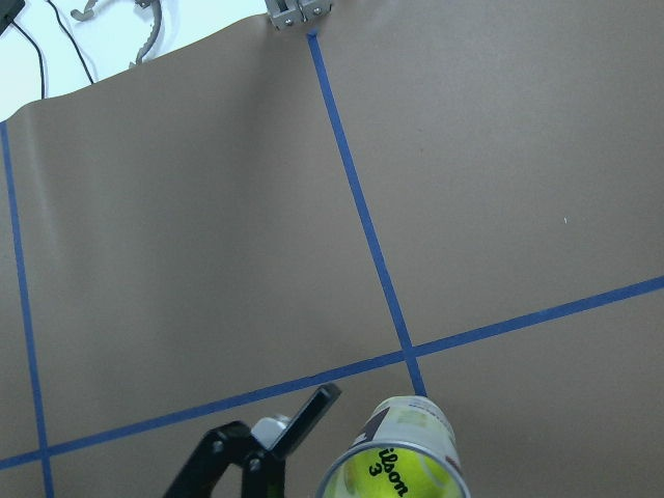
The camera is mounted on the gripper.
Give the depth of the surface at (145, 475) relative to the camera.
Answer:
approximately 49.2 cm
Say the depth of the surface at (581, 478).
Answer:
approximately 41.0 cm
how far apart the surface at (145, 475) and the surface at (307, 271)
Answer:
approximately 26.9 cm
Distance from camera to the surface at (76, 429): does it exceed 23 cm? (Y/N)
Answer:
Y
